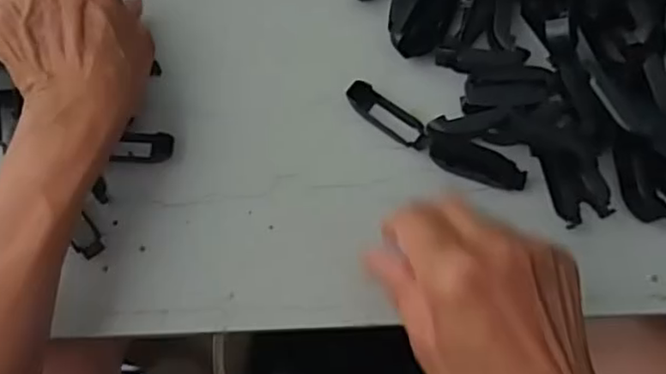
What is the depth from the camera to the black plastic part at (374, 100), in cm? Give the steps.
Edge pixels: (348, 88), (426, 144)
True size parallel to the image plane ≈ 5.9 cm
Size in pixels = sqrt((426 - 348)^2 + (144 - 88)^2) = 96 px
Focal length ≈ 640 px
Depth = focal length * true size / size in pixels = 640 * 5.9 / 96 = 39.3 cm
